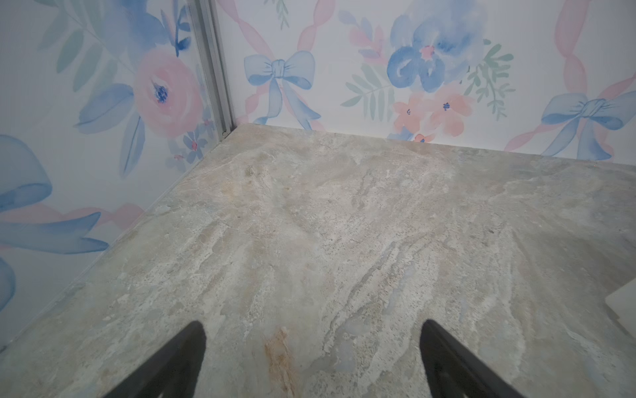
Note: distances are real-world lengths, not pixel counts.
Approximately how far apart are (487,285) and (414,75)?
0.334 m

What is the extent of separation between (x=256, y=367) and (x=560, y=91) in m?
0.560

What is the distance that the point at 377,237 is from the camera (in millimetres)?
246

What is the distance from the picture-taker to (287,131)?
437mm

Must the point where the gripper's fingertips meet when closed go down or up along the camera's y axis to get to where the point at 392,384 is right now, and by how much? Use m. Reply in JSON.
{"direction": "down", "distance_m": 0.068}

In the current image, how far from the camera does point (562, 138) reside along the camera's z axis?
0.399 meters

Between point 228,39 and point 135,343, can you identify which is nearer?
point 135,343

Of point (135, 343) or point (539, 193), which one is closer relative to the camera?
point (135, 343)

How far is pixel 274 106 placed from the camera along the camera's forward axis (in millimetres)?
458

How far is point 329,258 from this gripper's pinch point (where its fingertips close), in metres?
0.130

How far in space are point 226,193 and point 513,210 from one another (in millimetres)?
374

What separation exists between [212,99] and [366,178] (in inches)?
13.05

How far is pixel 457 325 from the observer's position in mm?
181

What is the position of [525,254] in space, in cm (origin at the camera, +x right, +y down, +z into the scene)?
(22.3, 5.4, 23.5)

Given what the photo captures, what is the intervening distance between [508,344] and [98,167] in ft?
1.432

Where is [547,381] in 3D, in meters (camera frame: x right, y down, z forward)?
(0.162, 0.119, 0.155)

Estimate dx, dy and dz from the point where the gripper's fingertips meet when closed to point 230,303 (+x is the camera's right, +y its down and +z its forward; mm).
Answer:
(-72, 32, 94)

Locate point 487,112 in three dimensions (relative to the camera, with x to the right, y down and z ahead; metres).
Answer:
(0.312, -0.147, 0.402)

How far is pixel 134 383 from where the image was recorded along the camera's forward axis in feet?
0.200

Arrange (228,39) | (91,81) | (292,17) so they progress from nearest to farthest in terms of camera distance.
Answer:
(91,81) < (292,17) < (228,39)

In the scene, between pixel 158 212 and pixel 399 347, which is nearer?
pixel 399 347

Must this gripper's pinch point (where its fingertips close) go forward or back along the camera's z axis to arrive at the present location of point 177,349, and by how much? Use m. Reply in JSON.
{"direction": "back", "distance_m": 0.021}

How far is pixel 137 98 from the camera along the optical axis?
0.969 ft

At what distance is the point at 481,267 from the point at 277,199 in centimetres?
23.3

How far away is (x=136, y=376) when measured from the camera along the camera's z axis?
0.063m

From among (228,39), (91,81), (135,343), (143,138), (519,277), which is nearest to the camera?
(135,343)

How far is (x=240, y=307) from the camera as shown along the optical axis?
18.7cm
